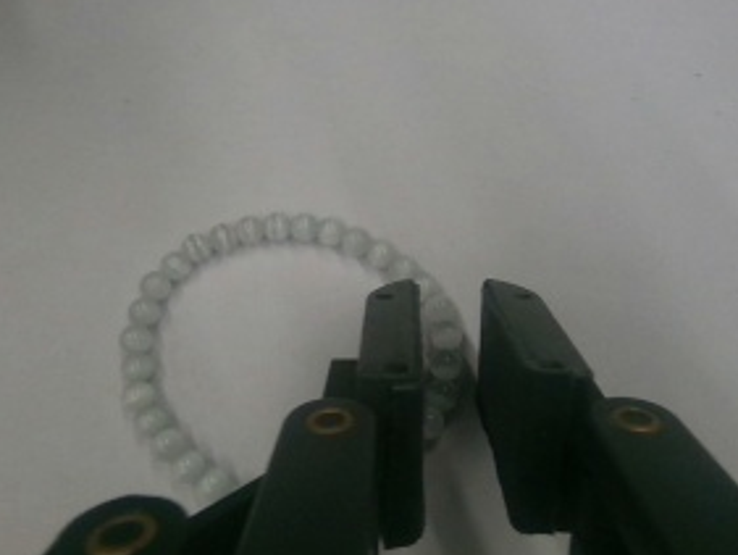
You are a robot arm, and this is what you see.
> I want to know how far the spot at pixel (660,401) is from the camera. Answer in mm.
Maybe 107 millimeters.
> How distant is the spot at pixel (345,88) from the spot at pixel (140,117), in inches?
The distance is about 2 inches.
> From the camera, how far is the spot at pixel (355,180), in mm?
About 129 millimeters.
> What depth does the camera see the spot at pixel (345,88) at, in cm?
It's 14 centimeters away.
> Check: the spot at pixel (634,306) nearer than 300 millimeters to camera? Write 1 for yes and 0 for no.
1
